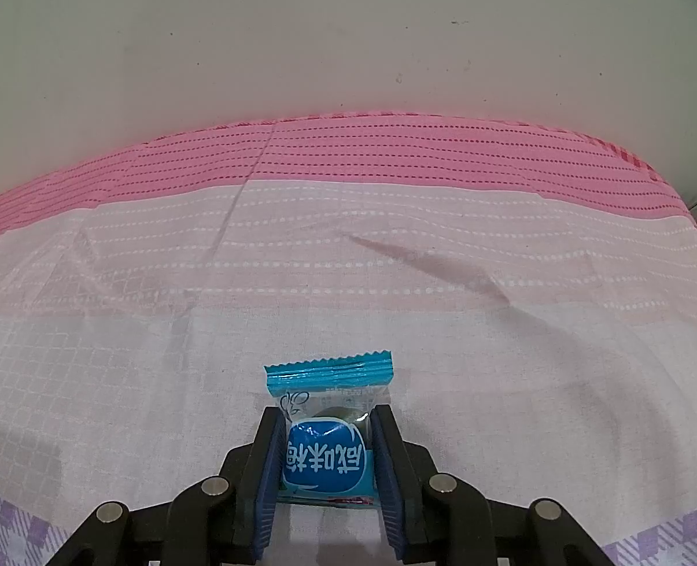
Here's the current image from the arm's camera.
d(the blue candy packet at column 328, row 437, the spot at column 132, row 344): 11.0 cm.
the blue candy packet at column 328, row 437 camera range: 9.4 cm.
camera depth of the spot at column 390, row 550: 8.7 cm.
the spot at column 315, row 480 distance to camera: 8.8 cm.
direct distance the spot at column 143, row 306–the spot at column 59, row 447: 8.5 cm.
sensor-to-spot at column 132, row 344 distance: 14.4 cm.
